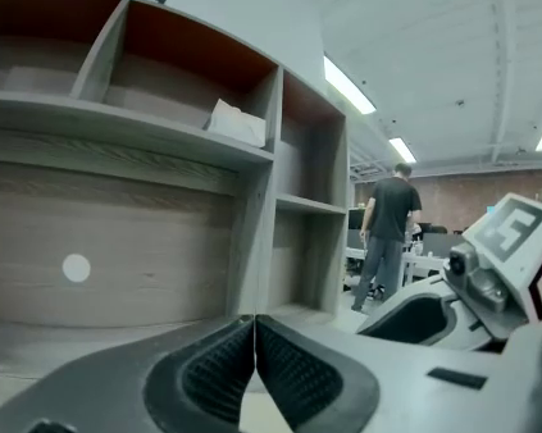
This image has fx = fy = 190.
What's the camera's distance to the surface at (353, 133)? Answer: 318.6 centimetres
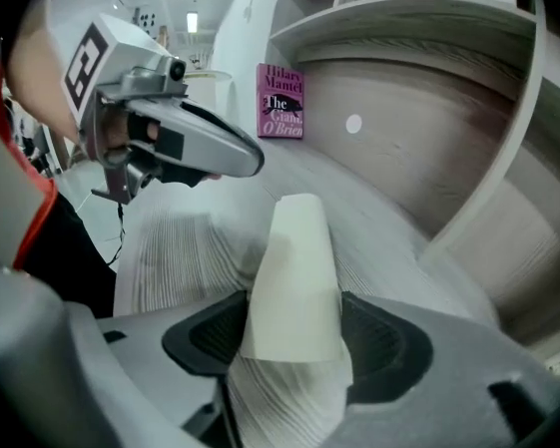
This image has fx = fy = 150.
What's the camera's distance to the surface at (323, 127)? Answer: 40.3 centimetres
